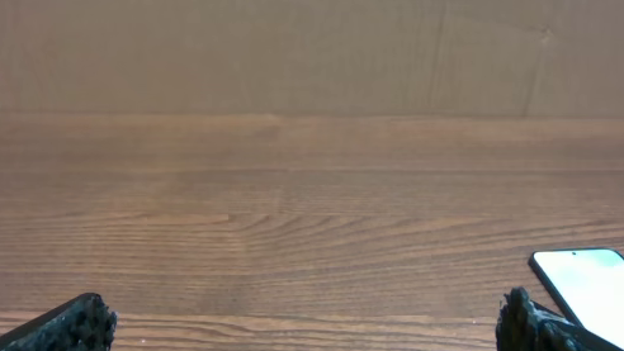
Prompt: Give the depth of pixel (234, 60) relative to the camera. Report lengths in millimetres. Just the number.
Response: 584

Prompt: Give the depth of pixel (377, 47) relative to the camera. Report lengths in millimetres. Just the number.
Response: 572

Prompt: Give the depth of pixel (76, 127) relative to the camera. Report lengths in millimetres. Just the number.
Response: 585

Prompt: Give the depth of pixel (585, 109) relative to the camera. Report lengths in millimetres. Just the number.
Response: 611

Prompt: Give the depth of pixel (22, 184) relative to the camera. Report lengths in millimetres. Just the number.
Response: 457

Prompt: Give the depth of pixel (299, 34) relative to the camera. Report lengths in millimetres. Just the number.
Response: 565

